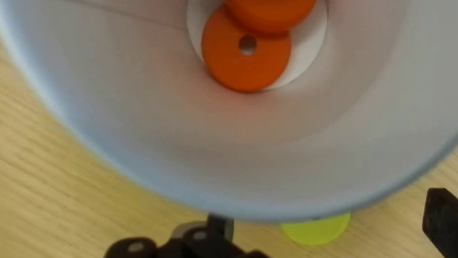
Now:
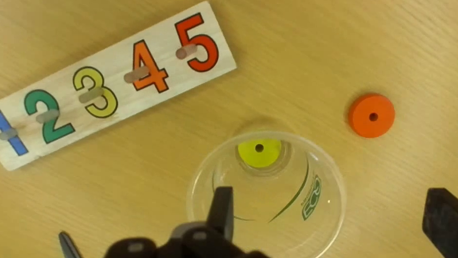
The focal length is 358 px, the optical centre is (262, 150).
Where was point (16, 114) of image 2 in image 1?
out of view
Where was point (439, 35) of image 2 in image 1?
out of view
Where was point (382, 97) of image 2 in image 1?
out of view
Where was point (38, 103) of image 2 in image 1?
out of view
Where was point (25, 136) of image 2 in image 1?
out of view
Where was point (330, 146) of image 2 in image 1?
out of view
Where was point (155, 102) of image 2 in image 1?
out of view
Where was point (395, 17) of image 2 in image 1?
out of view
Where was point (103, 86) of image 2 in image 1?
out of view
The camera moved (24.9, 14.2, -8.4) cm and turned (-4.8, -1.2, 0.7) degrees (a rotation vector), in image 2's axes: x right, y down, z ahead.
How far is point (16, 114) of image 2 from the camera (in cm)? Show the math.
Match in image 1: out of view, so can't triangulate
Depth by eye ≈ 29.0 cm
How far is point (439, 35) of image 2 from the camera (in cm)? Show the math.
Match in image 1: out of view, so can't triangulate
Depth by eye ≈ 28.8 cm
